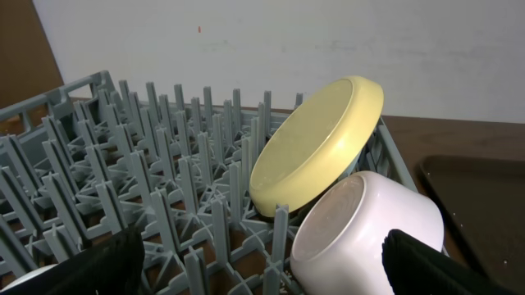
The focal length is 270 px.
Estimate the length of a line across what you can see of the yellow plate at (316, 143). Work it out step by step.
Actual size ≈ 16.1 cm
Edge pixels: (257, 207), (373, 82)
Size in pixels = √((373 - 257)² + (207 - 82)²) = 171 px
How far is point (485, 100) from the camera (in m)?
0.56
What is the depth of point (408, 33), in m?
0.51
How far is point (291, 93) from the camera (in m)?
0.59
